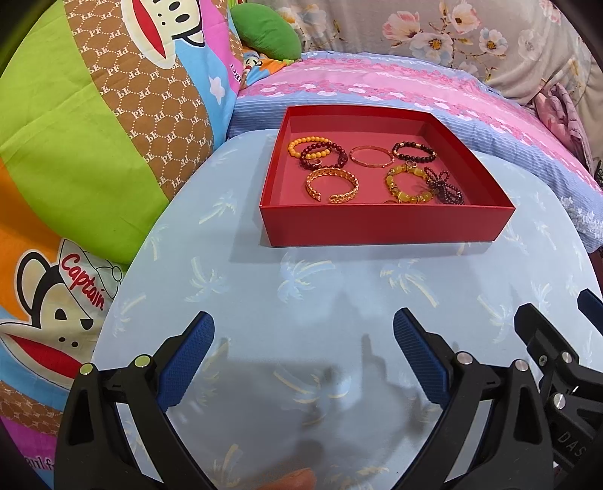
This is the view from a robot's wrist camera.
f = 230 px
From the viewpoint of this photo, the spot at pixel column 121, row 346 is 15 centimetres away.
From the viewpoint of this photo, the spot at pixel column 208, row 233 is 22 centimetres away.
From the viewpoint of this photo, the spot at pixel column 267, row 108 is 39 centimetres away.
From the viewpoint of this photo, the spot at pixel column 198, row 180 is 29 centimetres away.
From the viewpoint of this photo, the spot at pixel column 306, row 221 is 18 centimetres away.
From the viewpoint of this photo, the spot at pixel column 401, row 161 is 28 centimetres away.
